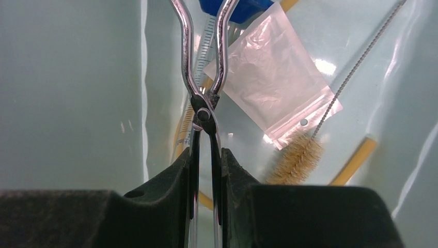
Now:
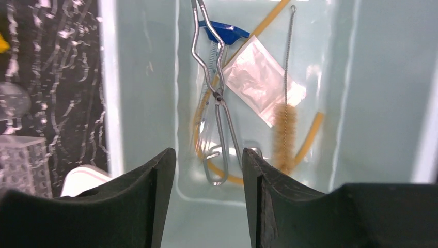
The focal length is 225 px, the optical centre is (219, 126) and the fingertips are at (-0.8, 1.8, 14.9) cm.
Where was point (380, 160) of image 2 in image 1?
out of view
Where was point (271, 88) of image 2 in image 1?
[291, 95]
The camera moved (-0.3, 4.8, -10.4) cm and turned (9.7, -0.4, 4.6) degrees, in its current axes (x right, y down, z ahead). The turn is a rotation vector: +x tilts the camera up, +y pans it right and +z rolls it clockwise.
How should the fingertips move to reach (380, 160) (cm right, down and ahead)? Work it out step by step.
In image 1: out of view, so can't triangulate
Depth by eye ≈ 17.0 cm
Right of the camera ≈ 12.4 cm
Down from the camera ≈ 2.7 cm
From the fingertips = (right, down, depth) − fingertips = (12.4, 2.7, 17.0) − (-0.8, 1.8, 14.9) = (13.2, 0.9, 2.1) cm
Between the fingers? no
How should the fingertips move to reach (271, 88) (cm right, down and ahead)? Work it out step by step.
In image 1: (291, 95)
Lens distortion: small
Without the rotation = (291, 95) rotated by (-9.7, 0.4, -4.6) degrees = (291, 128)
Shift in y = 128 − 88 = 40 px
Pixels from centre = 128 − 126 = 2 px
Depth = (focal length × move down − pixels from centre × move ahead) / shift = (225 × 4.8 − 2 × (-10.4)) / 40 = (1080 − (-20.8)) / 40 = 1100.8 / 40 = 27.5 cm
Right of the camera = (x − centre x) × depth / focal length = (271 − 219) × 27.5 / 225 = 6.4 cm
Down from the camera = (y − centre y) × depth / focal length = (88 − 126) × 27.5 / 225 = -4.6 cm
From the fingertips = (right, down, depth) − fingertips = (6.4, -4.6, 27.5) − (-0.8, 1.8, 14.9) = (7.2, -6.4, 12.6) cm
Between the fingers? no
